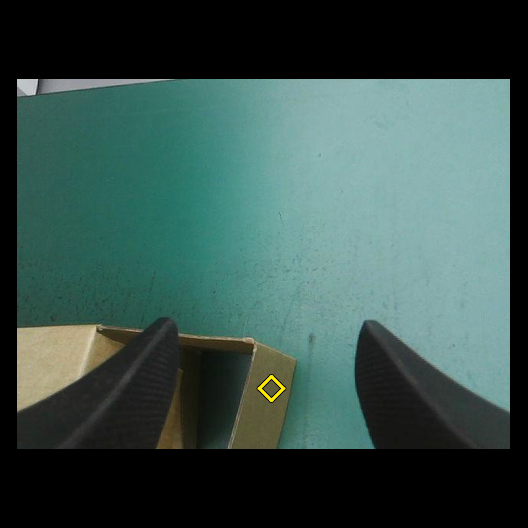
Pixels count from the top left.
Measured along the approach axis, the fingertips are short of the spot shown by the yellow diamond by 155 millimetres.
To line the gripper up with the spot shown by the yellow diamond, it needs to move 6 millimetres to the right.
